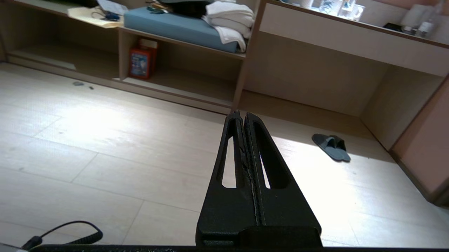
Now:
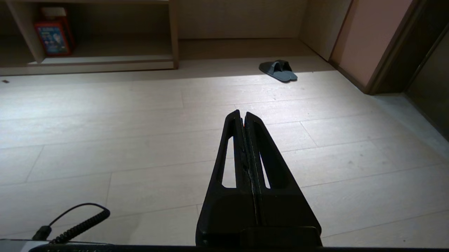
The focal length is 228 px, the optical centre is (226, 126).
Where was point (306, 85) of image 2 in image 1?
[359, 170]
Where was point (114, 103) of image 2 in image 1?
[168, 133]
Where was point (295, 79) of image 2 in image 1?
[348, 160]
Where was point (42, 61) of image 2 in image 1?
[124, 79]
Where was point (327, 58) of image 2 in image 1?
[387, 148]
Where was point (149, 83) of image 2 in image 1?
[203, 123]
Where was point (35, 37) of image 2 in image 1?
[127, 59]
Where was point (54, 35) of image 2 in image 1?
[141, 62]
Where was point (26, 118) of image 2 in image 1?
[93, 124]
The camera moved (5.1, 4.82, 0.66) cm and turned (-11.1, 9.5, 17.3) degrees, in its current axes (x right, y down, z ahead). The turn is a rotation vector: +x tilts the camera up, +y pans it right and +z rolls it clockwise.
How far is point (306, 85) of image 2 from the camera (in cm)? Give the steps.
In image 1: (359, 170)
Lens distortion: small
With the camera's turn undone = (359, 170) rotated by (11.1, -9.5, -17.3) degrees = (313, 92)
Parallax in x = 313 - 306 = 7 px, too small to triangulate
Depth: about 152.0 cm
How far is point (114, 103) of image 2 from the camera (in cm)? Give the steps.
In image 1: (168, 133)
Lens distortion: small
With the camera's turn undone = (168, 133) rotated by (11.1, -9.5, -17.3) degrees = (124, 112)
Parallax in x = 124 - 114 = 10 px
Pixels from centre = 124 - 226 = -102 px
Depth = (focal length * move right - pixels from centre * move ahead) / parallax = (228 * 5.1 - (-102) * 0.66) / 10 = (1162.8 - (-67.32)) / 10 = 1230.12 / 10 = 123.0 cm
